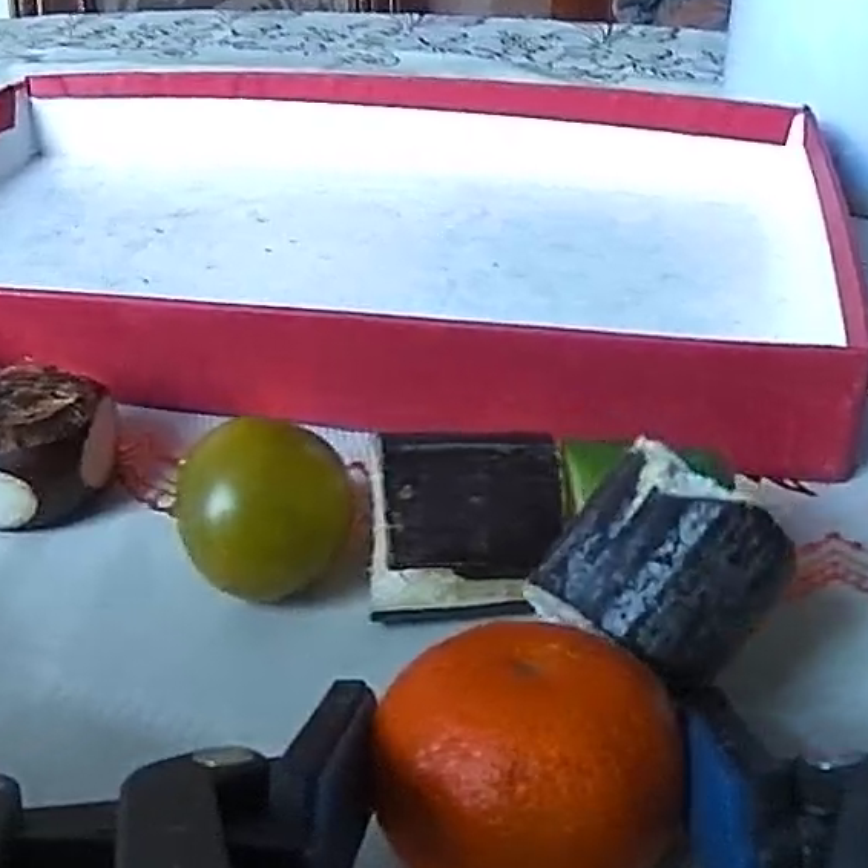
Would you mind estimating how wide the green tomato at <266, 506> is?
3.3 cm or so.
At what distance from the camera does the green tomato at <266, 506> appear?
Somewhere near 20.1 cm.
